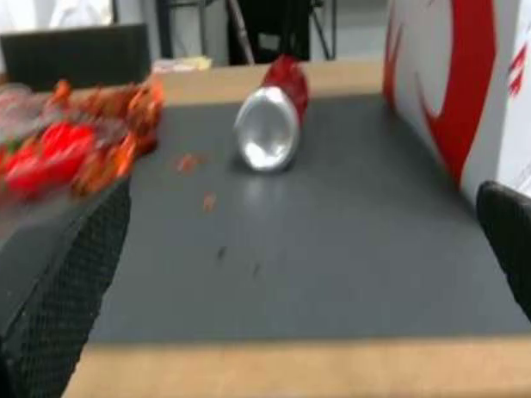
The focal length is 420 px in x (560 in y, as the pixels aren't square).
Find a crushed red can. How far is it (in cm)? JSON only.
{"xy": [270, 117], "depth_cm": 36.0}
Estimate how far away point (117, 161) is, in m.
0.375
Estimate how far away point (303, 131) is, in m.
0.464
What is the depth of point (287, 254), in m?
0.268
